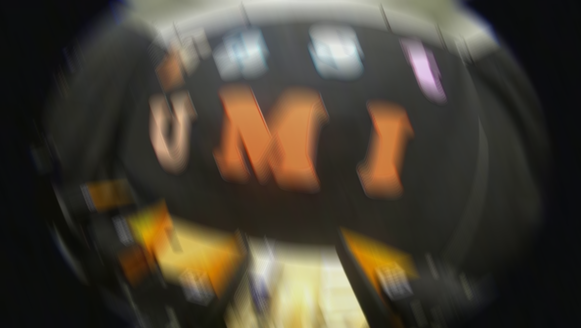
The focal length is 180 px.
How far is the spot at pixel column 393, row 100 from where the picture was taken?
around 520 mm

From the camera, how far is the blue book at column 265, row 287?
around 215 mm

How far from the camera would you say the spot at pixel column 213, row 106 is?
around 591 mm

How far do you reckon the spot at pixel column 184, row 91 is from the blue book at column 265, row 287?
around 816 mm

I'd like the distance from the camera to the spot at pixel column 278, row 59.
around 560 mm

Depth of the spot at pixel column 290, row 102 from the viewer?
around 553 mm

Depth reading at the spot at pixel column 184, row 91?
around 606 mm

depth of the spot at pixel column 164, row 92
around 621 mm

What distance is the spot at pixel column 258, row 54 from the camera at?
around 571 mm

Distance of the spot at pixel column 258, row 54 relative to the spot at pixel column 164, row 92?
around 501 mm

